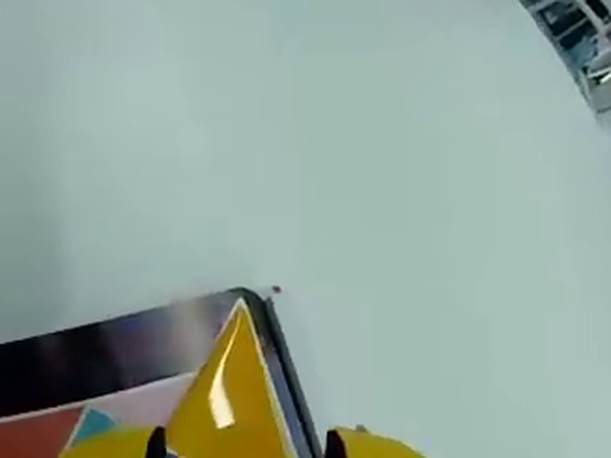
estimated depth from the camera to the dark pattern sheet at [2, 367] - 0.102 meters
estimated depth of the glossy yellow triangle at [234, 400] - 0.134 meters
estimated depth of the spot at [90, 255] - 0.146 meters
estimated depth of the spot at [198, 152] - 0.185 meters
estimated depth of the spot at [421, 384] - 0.195 meters
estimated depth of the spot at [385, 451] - 0.090 meters
